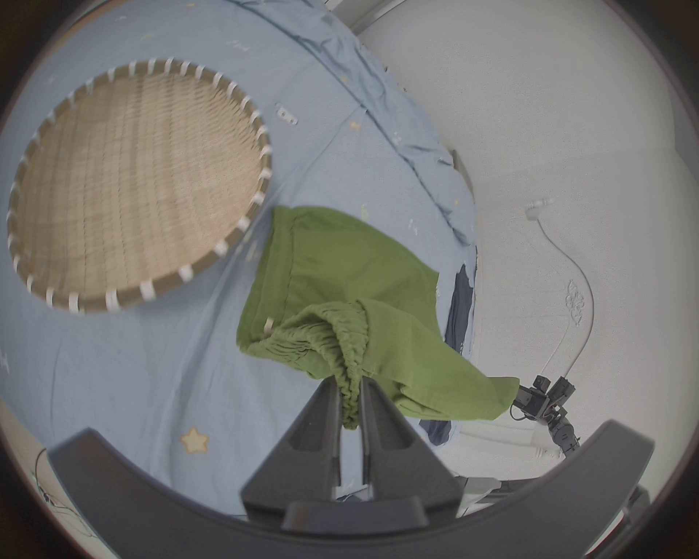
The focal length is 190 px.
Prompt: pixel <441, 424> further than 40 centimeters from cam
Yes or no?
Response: Yes.

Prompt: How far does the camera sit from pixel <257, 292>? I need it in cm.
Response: 20.3 centimeters.

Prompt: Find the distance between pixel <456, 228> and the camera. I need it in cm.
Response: 75.0 centimeters.

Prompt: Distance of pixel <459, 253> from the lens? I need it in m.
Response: 0.811 meters.

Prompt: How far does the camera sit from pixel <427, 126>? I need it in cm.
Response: 57.1 centimeters.

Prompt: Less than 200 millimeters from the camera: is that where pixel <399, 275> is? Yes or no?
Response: No.

